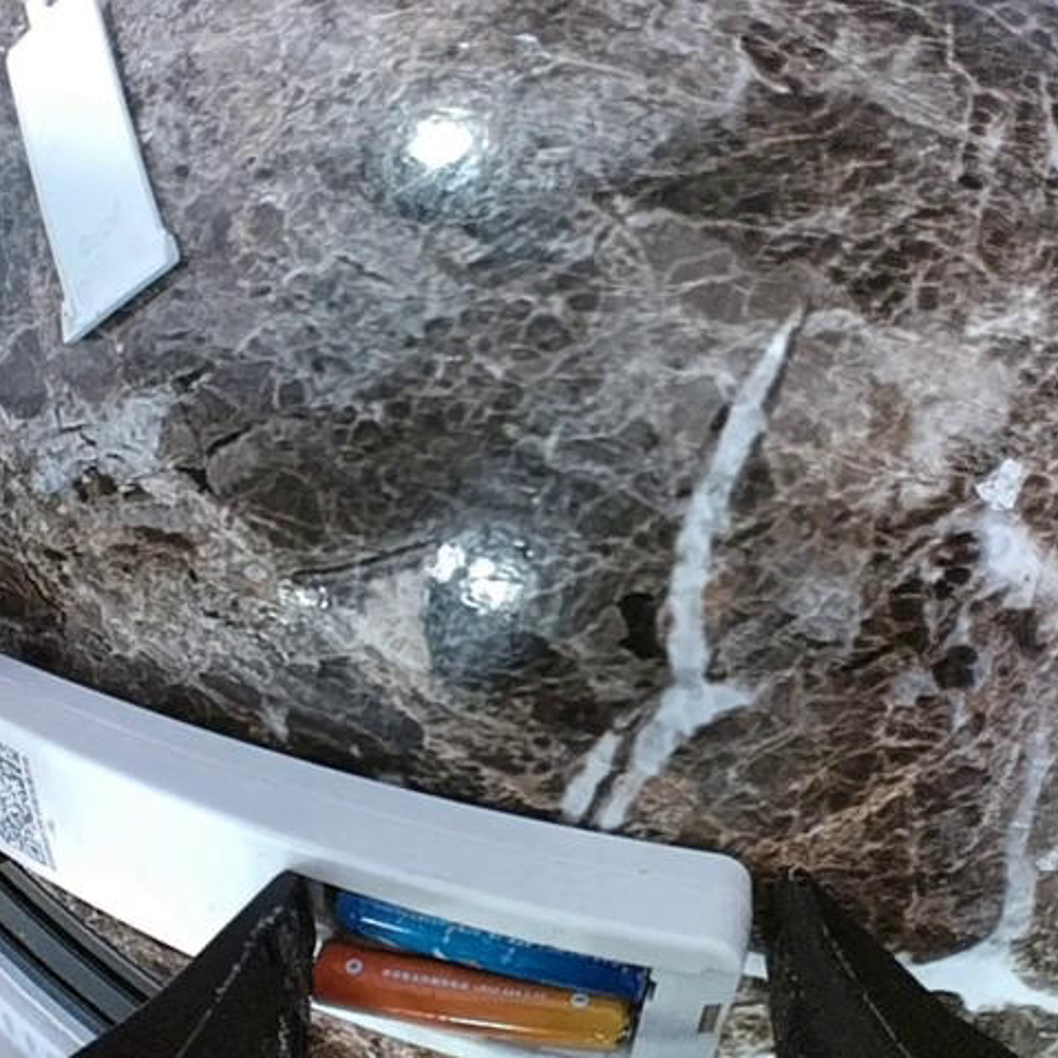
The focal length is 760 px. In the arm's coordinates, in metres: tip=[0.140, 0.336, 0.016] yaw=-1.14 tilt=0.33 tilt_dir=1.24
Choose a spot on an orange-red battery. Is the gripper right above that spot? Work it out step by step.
Orange-red battery: at (418, 990)
Where the gripper would land: (540, 913)
Gap right in the picture ≈ -0.013 m
Gap up in the picture ≈ -0.006 m
Picture right, in the arm's axes = (cos(yaw), sin(yaw)) = (cos(-1.14), sin(-1.14)) = (0.418, -0.909)
Picture up, in the arm's axes = (-sin(yaw), cos(yaw)) = (0.909, 0.418)
Move = gap right × picture right + gap up × picture up = -0.013 × (0.418, -0.909) + (-0.006) × (0.909, 0.418) = (-0.011, 0.009) m
Target = tip + move = (0.140, 0.336) + (-0.011, 0.009) = (0.129, 0.345) m
Distance to move = √((-0.011)² + 0.009²) = 0.014 m
Lined up (within 0.02 m)? 0.014 < 0.02, so yes
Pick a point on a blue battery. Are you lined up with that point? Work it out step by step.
Blue battery: at (385, 924)
Where the gripper would land: (540, 913)
Gap right in the picture ≈ -0.018 m
Gap up in the picture ≈ 0.003 m
Picture right, in the arm's axes = (cos(yaw), sin(yaw)) = (cos(-1.14), sin(-1.14)) = (0.418, -0.909)
Picture up, in the arm's axes = (-sin(yaw), cos(yaw)) = (0.909, 0.418)
Move = gap right × picture right + gap up × picture up = -0.018 × (0.418, -0.909) + 0.003 × (0.909, 0.418) = (-0.005, 0.018) m
Target = tip + move = (0.140, 0.336) + (-0.005, 0.018) = (0.135, 0.354) m
Distance to move = √((-0.005)² + 0.018²) = 0.019 m
Lined up (within 0.02 m)? 0.019 < 0.02, so yes
